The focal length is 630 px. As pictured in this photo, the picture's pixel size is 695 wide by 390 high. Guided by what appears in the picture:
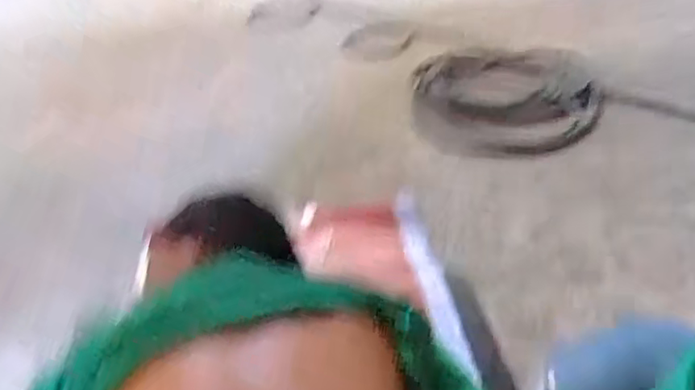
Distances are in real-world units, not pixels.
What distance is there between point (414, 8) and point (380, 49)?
29.4cm

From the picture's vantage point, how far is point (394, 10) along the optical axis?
240.2cm

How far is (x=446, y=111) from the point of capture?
4.904 feet

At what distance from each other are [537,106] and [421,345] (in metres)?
1.100

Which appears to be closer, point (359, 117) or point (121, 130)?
point (359, 117)

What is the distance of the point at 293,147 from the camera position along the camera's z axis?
1633 mm

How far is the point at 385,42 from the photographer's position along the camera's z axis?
219.0 centimetres

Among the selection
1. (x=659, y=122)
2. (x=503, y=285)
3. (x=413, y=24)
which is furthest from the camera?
(x=413, y=24)

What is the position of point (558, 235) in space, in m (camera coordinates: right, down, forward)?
(0.403, 0.078, 1.200)

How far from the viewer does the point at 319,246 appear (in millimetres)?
1129

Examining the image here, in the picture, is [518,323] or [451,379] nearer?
[451,379]

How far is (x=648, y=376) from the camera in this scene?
871mm

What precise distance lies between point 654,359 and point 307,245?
1.895 feet

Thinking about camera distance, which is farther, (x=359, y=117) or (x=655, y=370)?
(x=359, y=117)

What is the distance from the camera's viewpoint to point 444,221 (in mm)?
1201

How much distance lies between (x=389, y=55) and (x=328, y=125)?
743 mm

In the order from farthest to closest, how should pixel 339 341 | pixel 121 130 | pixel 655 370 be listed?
pixel 121 130 → pixel 655 370 → pixel 339 341

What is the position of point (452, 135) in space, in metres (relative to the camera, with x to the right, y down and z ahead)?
(0.254, -0.143, 1.514)

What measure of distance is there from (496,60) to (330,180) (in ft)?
1.851

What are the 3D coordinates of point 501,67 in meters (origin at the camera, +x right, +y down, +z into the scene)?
(0.428, -0.354, 1.740)

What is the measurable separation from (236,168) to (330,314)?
105.3 cm

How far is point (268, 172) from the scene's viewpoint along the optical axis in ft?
5.502

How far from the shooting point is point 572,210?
47.90 inches
